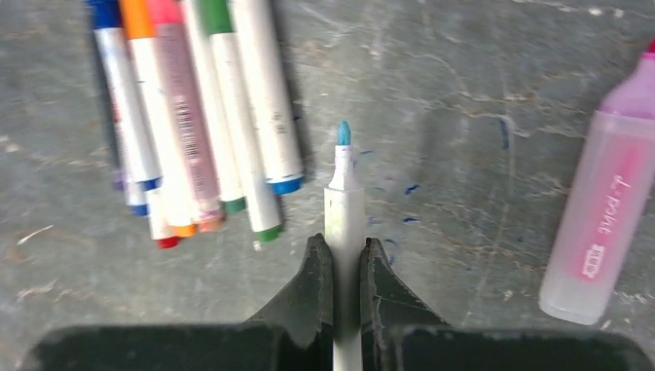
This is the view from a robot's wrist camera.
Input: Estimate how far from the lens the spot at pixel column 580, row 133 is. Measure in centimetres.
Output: Around 14.7 centimetres
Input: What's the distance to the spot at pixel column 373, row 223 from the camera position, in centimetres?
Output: Around 18.5 centimetres
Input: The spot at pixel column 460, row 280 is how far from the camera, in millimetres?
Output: Around 177 millimetres
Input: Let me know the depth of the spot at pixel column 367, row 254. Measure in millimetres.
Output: Around 122 millimetres
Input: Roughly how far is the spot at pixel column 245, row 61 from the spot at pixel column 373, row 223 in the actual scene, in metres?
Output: Around 0.086 metres
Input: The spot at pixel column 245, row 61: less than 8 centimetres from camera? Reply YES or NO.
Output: NO
